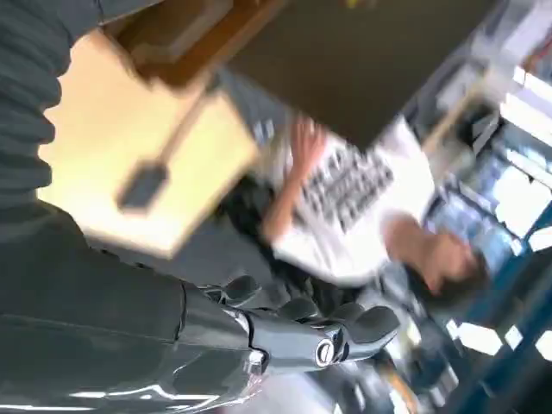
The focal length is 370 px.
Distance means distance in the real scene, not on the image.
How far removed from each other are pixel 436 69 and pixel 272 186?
740 mm

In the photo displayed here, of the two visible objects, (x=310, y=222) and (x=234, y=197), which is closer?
(x=310, y=222)

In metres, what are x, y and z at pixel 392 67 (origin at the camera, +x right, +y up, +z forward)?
(0.119, 0.142, 0.372)

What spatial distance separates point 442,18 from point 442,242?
733 mm

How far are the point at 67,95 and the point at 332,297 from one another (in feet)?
6.731

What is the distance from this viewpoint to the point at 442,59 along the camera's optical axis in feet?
1.172

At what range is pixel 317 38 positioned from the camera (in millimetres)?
417

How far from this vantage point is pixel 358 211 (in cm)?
102.8

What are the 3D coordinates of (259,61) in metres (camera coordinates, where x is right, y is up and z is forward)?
(-0.019, 0.168, 0.433)

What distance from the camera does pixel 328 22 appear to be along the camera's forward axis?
16.59 inches

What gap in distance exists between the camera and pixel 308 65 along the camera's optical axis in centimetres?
40.7

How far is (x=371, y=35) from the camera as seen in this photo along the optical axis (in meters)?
0.395

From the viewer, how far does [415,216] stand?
107.3 centimetres

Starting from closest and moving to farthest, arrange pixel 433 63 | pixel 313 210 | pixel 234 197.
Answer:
pixel 433 63, pixel 313 210, pixel 234 197

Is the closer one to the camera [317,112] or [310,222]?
[317,112]

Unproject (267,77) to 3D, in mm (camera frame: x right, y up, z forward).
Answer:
(-8, 146, 421)

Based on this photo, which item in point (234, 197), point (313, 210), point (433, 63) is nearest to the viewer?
point (433, 63)

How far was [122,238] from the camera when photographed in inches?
22.73

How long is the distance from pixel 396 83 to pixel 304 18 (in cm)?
14.9

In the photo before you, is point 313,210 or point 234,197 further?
point 234,197

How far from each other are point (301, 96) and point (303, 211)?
64.8cm

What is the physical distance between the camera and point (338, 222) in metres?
1.031

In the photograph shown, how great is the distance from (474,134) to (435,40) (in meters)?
3.214
